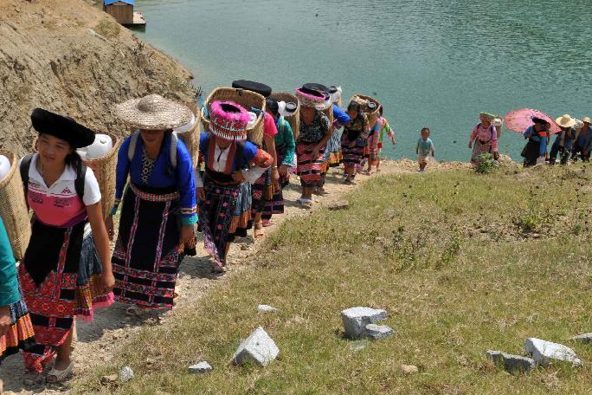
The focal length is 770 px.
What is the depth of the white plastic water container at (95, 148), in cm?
709.4
